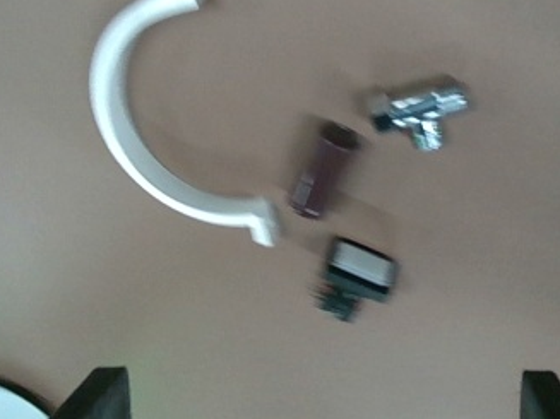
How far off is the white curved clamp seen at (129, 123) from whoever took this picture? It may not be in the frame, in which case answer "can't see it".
0.470 metres
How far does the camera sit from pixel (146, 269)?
0.543 metres
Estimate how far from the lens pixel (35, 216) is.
0.537 metres
